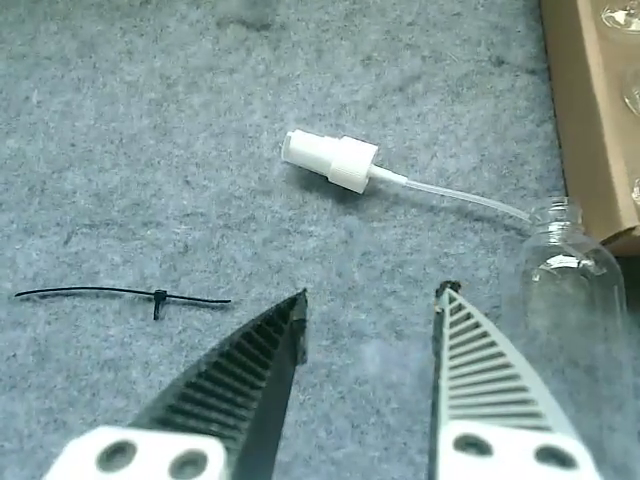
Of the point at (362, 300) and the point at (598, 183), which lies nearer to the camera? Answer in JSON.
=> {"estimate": "point at (598, 183)"}
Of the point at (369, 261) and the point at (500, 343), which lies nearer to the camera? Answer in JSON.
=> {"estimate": "point at (500, 343)"}
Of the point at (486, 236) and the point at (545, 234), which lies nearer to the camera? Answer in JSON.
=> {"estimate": "point at (545, 234)"}
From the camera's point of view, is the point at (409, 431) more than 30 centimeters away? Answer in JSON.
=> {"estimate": false}
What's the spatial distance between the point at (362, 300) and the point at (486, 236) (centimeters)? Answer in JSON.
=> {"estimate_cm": 6.2}
